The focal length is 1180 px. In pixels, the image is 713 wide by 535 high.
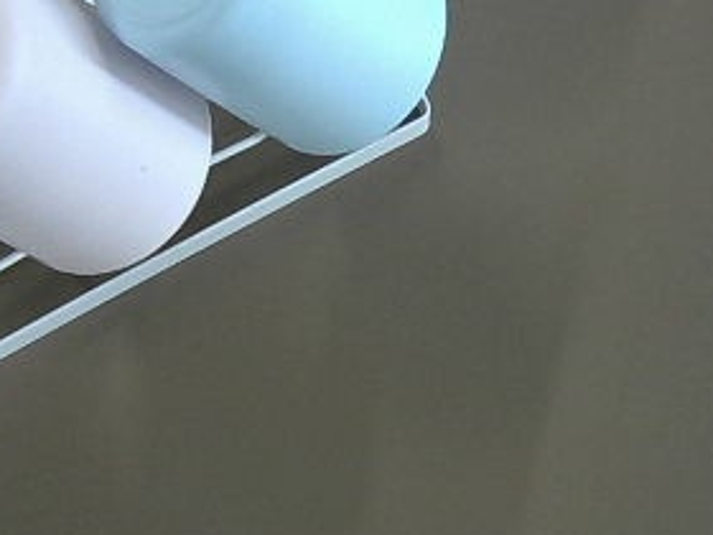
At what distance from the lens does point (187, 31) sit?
29.6cm

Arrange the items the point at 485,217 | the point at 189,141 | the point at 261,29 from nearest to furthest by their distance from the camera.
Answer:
the point at 261,29 → the point at 189,141 → the point at 485,217

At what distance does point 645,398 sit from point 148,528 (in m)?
0.182

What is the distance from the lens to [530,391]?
42.3cm

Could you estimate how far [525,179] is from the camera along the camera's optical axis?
44.6 centimetres

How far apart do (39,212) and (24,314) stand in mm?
128

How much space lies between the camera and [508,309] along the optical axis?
17.01 inches

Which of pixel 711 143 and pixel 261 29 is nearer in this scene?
pixel 261 29

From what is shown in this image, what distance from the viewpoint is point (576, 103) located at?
45.4 centimetres

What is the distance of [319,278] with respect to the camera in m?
0.436

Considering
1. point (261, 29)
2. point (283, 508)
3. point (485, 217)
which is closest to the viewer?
point (261, 29)

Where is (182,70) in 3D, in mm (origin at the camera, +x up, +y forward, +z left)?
(51, 312, 45)

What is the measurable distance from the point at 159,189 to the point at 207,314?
0.106 m

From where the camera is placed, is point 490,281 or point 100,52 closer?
point 100,52

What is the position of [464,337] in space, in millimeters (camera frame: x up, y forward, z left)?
(-26, 429, -39)

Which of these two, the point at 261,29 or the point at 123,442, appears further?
the point at 123,442

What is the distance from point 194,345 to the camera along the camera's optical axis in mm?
430

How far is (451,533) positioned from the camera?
0.410m

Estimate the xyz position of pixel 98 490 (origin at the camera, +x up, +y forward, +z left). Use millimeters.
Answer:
(-78, 416, 90)

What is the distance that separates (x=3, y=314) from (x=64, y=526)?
7.9cm

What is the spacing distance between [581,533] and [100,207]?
203mm

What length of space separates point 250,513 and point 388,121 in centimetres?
15.1

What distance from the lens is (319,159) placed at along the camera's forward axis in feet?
1.467
